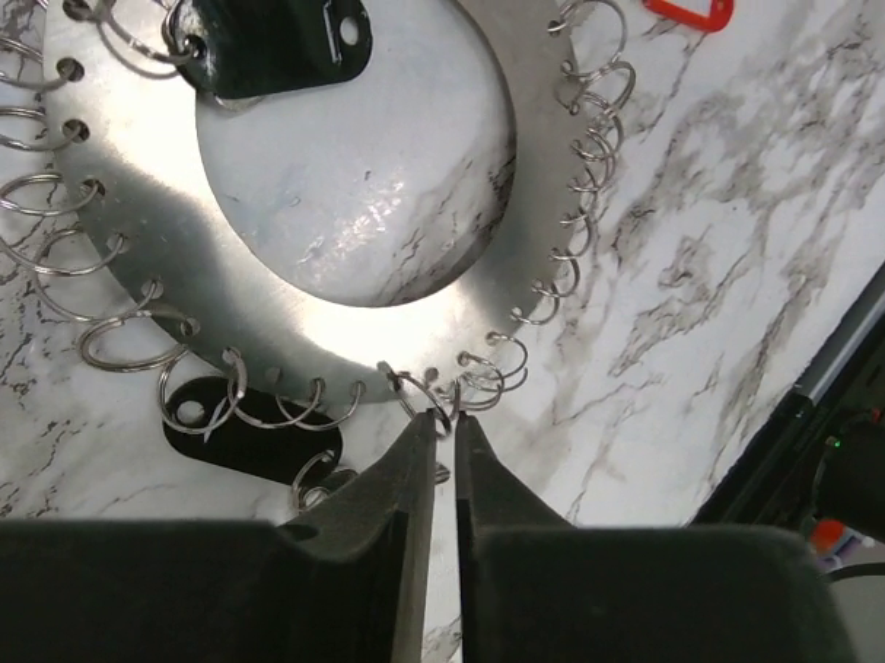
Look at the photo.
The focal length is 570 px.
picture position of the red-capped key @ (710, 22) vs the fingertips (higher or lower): Higher.
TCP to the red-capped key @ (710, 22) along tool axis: 142 mm.
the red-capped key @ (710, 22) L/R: Right.
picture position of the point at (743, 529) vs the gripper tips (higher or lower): Lower.
